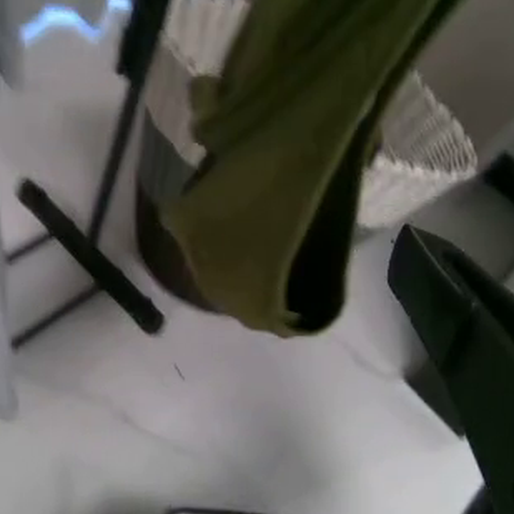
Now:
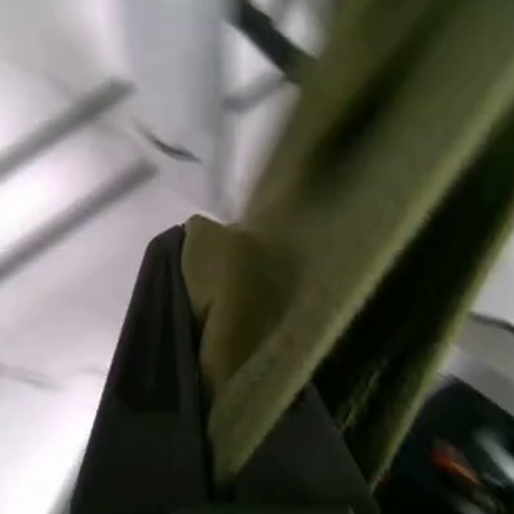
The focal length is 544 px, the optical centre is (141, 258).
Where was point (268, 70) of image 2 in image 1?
[85, 280]
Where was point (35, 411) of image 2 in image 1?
out of view
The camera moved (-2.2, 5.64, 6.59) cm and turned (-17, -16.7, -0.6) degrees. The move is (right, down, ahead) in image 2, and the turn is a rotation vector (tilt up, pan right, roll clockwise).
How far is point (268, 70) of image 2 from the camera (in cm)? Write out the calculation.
Match in image 1: (85, 280)
Lens distortion: small
With the camera's turn undone = (85, 280) rotated by (17, 16.7, 0.6) degrees = (248, 114)
Shift in y = 114 - 70 = 44 px
Pixels from centre = 114 - 258 = -144 px
Depth = (focal length · move down - pixels from centre · move ahead) / shift = (544 · 5.64 - (-144) · 6.59) / 44 = (3068.16 - (-948.96)) / 44 = 4017.12 / 44 = 91.3 cm
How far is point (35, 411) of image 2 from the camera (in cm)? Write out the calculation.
Match in image 1: out of view, so can't triangulate
Depth ≈ 77.7 cm
